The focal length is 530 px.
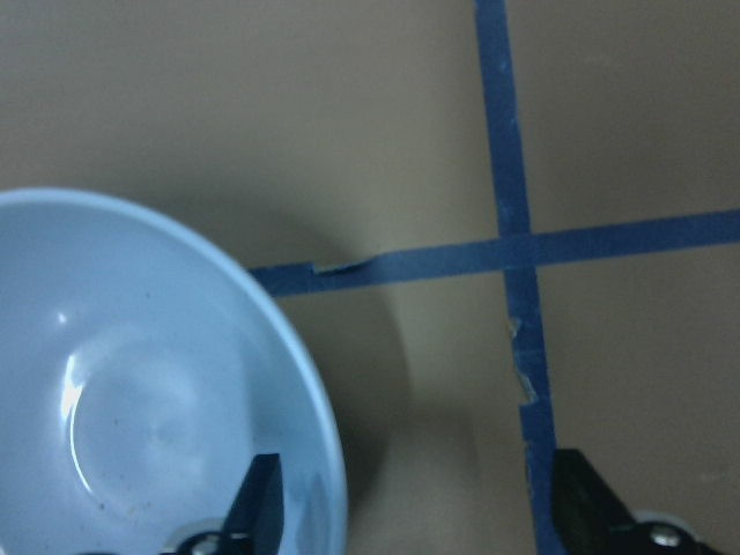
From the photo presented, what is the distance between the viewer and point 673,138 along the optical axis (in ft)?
0.535

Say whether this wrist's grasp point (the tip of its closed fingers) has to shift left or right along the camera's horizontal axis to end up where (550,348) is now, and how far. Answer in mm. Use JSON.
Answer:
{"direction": "right", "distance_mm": 42}

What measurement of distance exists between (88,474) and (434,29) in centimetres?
18.1

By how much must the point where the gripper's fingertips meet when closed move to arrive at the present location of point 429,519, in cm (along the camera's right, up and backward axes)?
(0.5, -1.9, -0.9)

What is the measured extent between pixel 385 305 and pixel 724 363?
0.344ft

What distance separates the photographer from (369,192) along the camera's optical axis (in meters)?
0.168

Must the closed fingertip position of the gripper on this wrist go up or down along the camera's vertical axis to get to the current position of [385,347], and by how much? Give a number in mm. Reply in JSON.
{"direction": "up", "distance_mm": 36}

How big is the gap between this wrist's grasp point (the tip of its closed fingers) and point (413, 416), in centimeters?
1.7

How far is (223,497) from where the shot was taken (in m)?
0.173

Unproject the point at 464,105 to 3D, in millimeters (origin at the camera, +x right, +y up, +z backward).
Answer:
(28, 53, -166)

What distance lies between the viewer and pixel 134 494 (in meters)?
0.174

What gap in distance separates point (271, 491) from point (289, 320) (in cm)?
5.9

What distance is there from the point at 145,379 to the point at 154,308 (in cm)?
2.4

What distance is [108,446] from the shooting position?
6.89 inches

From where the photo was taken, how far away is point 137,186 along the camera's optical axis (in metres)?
0.176

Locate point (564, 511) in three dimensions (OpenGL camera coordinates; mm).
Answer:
(44, -54, -124)

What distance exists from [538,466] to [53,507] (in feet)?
0.511

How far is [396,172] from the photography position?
0.167m

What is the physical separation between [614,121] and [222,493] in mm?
170

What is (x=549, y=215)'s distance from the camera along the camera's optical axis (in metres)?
0.164

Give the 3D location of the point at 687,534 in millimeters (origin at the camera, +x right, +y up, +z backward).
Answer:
(61, -51, -104)

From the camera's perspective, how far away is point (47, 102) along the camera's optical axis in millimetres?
176
